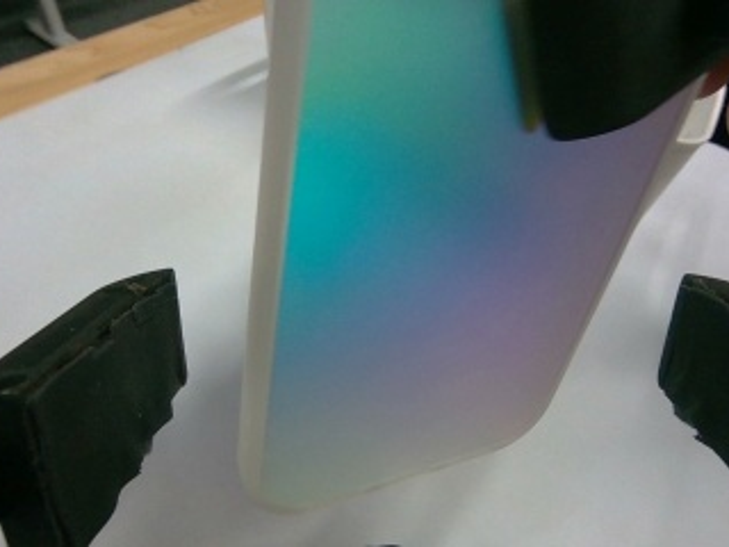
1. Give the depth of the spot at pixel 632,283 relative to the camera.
roughly 300 millimetres
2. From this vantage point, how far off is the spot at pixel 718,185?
roughly 383 millimetres
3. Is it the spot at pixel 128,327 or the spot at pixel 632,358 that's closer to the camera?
the spot at pixel 128,327
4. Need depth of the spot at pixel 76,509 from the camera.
roughly 77 millimetres
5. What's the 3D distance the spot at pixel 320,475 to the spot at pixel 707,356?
roughly 76 millimetres
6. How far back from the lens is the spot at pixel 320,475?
roughly 97 millimetres
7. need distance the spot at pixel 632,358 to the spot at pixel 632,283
roughly 58 millimetres
